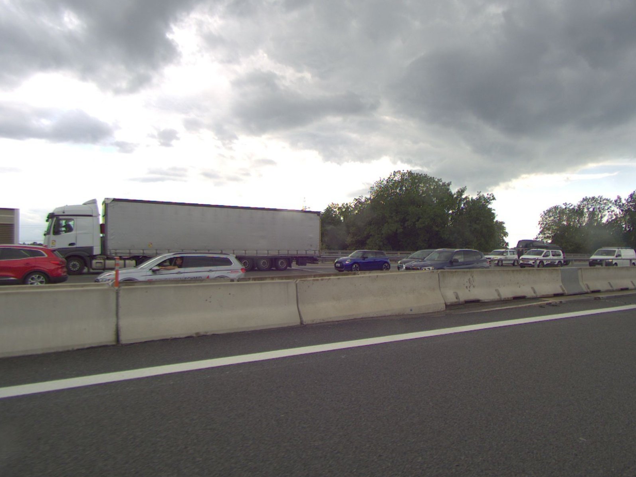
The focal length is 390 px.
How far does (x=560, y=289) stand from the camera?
40.5 feet

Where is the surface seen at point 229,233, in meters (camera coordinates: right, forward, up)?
(-5.54, 24.35, 0.29)

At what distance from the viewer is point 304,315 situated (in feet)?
24.2

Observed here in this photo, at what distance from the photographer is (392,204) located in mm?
79499

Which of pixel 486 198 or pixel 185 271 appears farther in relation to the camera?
pixel 486 198

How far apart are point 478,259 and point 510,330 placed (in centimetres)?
1289

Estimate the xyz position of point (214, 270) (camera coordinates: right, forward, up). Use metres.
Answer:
(-3.32, 12.55, -0.99)

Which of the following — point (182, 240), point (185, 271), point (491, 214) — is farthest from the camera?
point (491, 214)

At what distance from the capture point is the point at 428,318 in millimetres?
7965

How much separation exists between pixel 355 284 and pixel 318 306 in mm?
1067

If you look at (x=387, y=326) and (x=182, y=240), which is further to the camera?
(x=182, y=240)

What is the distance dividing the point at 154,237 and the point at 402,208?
208 feet

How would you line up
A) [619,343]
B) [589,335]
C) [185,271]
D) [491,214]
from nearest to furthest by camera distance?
1. [619,343]
2. [589,335]
3. [185,271]
4. [491,214]

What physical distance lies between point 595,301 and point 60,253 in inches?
671

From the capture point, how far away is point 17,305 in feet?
16.6

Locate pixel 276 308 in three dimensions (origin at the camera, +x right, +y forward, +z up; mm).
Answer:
(-767, 7162, -1234)

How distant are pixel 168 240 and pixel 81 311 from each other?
58.1 feet

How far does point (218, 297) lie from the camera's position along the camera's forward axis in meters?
6.63

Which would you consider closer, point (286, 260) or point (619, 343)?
point (619, 343)

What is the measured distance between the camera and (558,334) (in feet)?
22.4

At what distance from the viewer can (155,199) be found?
21.9 metres

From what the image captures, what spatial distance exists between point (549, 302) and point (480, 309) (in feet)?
8.93

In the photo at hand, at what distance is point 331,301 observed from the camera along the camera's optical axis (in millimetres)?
7866
